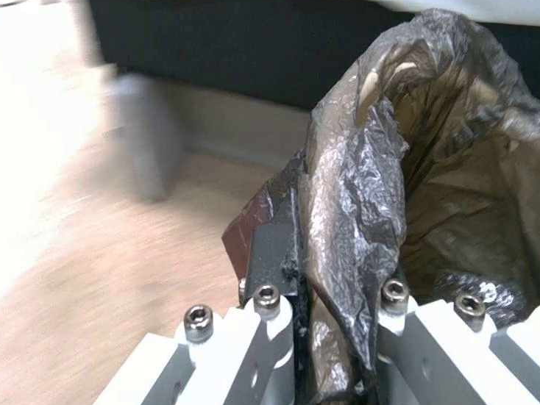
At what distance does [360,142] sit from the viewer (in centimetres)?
12.8

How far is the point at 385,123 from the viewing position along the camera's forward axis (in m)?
0.136

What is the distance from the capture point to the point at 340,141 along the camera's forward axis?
0.420 ft

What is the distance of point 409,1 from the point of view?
13.30 inches

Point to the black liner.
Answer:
(492, 185)

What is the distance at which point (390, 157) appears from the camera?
0.420 ft

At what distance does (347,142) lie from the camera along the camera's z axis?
0.128m

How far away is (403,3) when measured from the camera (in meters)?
0.340
